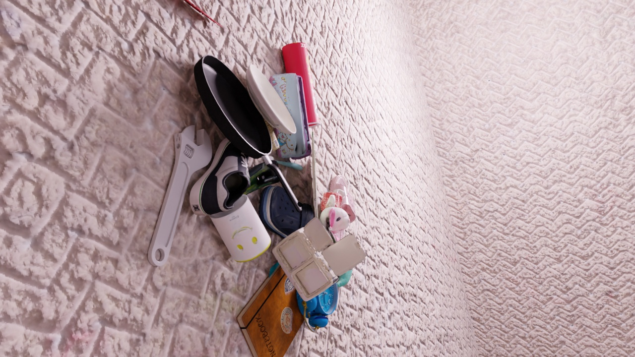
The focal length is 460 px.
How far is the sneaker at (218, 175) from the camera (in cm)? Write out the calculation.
Opposite edges: (238, 149), (196, 214)
Real size parallel to the image plane ≈ 14.9 cm
Size in the image = sqrt((238 - 196)^2 + (214 - 149)^2) = 77 px
Depth = focal length * real size / size in the image = 460 * 14.9 / 77 = 89.0 cm
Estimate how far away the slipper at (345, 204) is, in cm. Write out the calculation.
Opposite edges: (340, 174), (343, 236)
Real size parallel to the image plane ≈ 18.4 cm
Size in the image = sqrt((343 - 340)^2 + (236 - 174)^2) = 62 px
Depth = focal length * real size / size in the image = 460 * 18.4 / 62 = 136.5 cm
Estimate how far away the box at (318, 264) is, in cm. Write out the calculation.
Opposite edges: (288, 279), (353, 235)
Real size parallel to the image plane ≈ 16.6 cm
Size in the image = sqrt((353 - 288)^2 + (279 - 235)^2) = 78 px
Depth = focal length * real size / size in the image = 460 * 16.6 / 78 = 97.9 cm
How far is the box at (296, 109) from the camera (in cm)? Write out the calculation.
Opposite edges: (285, 73), (295, 159)
Real size parallel to the image plane ≈ 21.9 cm
Size in the image = sqrt((295 - 285)^2 + (159 - 73)^2) = 87 px
Depth = focal length * real size / size in the image = 460 * 21.9 / 87 = 115.8 cm
